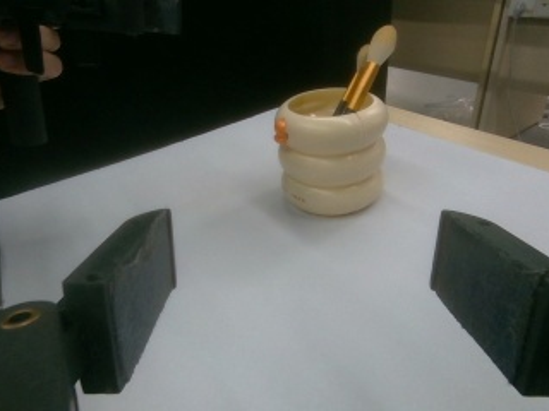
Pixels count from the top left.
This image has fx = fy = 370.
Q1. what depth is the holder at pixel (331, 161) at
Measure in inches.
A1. about 13 in

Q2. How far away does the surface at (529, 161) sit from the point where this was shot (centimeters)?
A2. about 45 cm

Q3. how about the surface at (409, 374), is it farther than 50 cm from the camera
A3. nope

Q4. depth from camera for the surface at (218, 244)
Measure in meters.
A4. about 0.35 m

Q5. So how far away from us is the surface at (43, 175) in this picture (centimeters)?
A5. about 58 cm

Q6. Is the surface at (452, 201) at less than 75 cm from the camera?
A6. yep

